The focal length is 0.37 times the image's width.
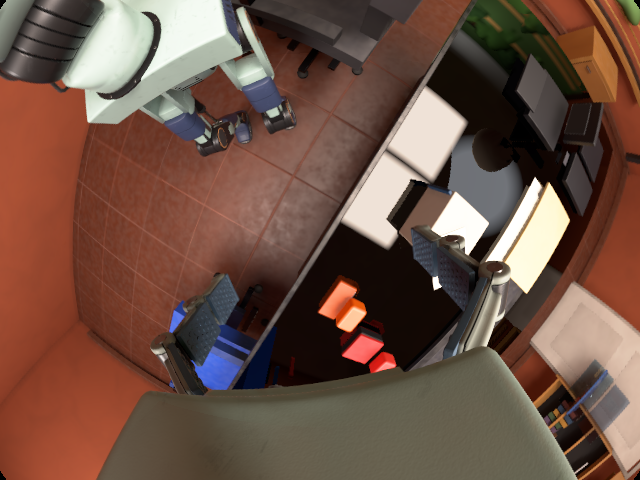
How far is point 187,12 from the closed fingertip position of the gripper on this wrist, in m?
0.367

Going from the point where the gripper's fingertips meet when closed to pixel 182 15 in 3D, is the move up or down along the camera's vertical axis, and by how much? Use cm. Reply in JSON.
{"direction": "up", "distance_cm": 32.0}

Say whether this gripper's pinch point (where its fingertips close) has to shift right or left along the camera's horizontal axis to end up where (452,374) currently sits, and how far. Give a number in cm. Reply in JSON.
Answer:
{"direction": "right", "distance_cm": 2.5}

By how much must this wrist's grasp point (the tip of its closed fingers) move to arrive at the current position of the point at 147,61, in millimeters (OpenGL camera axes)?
(-233, 261, -26)

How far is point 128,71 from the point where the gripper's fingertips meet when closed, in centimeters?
34.6

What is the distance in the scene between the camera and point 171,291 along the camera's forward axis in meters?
1.513

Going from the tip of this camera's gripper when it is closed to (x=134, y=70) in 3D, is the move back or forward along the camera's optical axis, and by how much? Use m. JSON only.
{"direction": "forward", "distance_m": 0.020}

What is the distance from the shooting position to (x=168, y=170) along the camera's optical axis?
122.4 cm

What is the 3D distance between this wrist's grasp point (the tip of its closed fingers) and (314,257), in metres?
0.399

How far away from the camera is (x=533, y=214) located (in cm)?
50.5

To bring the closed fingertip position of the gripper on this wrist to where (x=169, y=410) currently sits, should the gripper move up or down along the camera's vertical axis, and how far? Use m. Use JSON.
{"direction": "down", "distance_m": 0.022}

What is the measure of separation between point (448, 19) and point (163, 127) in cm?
193.5

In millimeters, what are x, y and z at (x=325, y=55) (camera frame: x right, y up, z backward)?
(30, 1004, -1024)

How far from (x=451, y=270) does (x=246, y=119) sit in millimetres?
1272

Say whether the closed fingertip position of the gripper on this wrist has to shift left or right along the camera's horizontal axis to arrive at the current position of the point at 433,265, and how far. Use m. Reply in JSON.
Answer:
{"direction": "right", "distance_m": 0.069}

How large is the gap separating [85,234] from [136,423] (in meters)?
2.398

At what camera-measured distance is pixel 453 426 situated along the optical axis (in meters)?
0.026

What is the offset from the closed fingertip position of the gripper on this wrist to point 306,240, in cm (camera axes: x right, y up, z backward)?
(-7.8, 1.6, -121.2)

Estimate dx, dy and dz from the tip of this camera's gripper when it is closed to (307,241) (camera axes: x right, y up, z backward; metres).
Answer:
(-0.072, 0.010, -1.214)

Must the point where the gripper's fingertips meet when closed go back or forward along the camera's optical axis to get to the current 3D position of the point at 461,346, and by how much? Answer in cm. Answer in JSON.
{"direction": "back", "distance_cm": 11.0}
